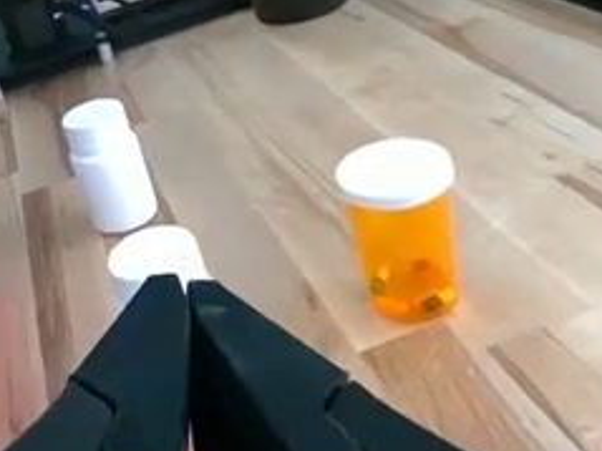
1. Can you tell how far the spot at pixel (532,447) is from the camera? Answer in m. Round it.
0.30 m
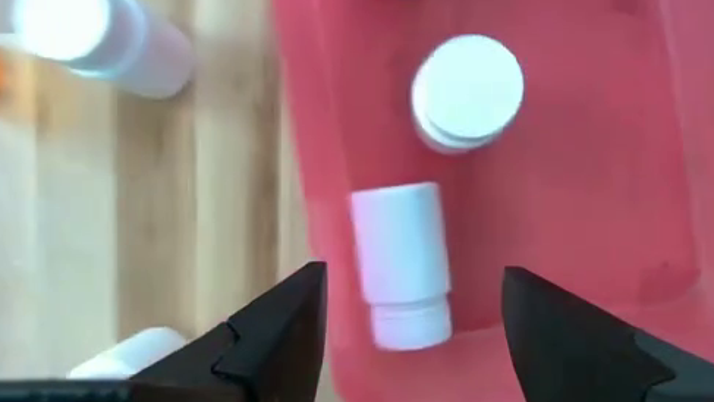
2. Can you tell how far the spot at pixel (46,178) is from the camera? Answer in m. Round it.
0.26 m
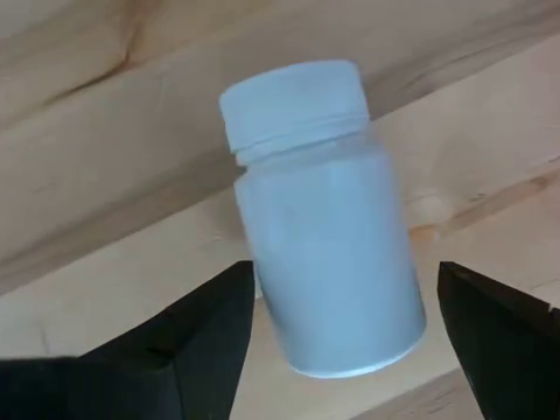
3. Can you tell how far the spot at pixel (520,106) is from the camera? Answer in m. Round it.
0.11 m
